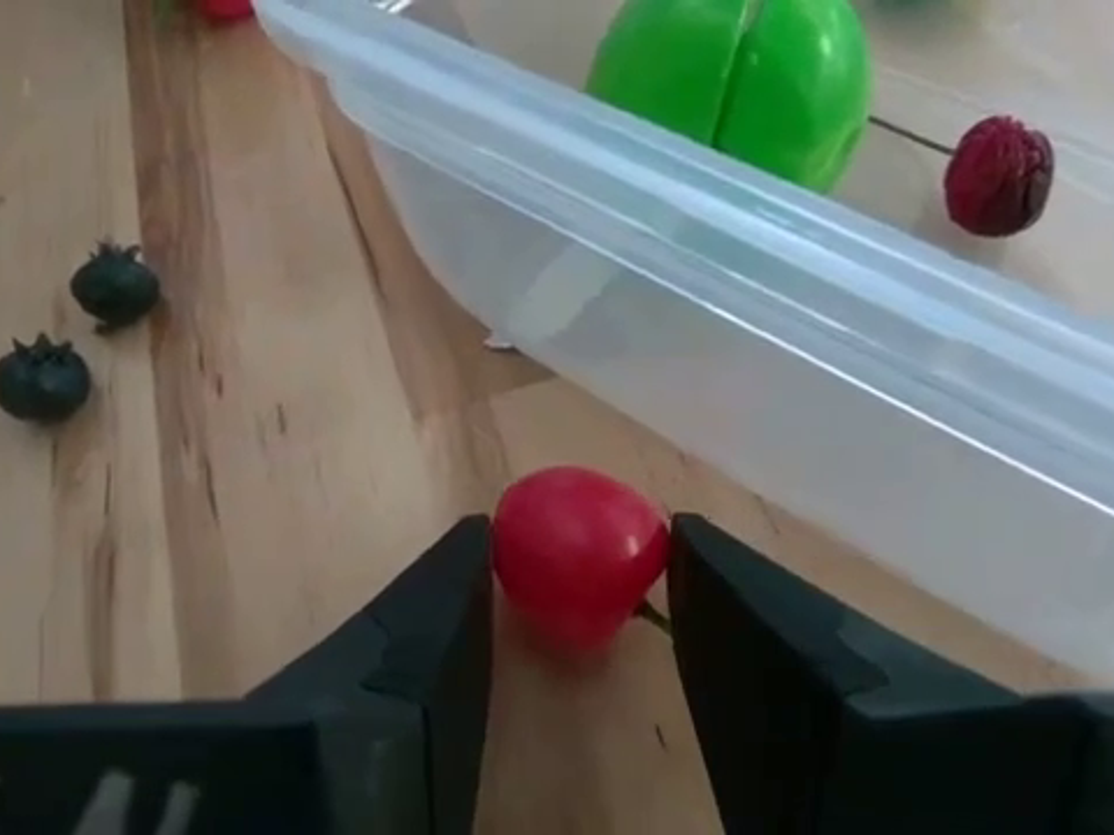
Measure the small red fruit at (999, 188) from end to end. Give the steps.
Actual size ≈ 2.3 cm
Edges: (999, 117), (999, 235)
Size in pixels = 235 - 117 = 118 px
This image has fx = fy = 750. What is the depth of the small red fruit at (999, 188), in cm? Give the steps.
Distance = focal length · actual size / size in pixels = 750 · 2.3 / 118 = 14.6 cm
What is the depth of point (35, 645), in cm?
11.7
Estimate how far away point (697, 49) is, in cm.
13.0
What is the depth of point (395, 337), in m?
0.150
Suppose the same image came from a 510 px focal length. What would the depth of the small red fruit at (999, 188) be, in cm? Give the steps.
Distance = focal length · actual size / size in pixels = 510 · 2.3 / 118 = 9.9 cm
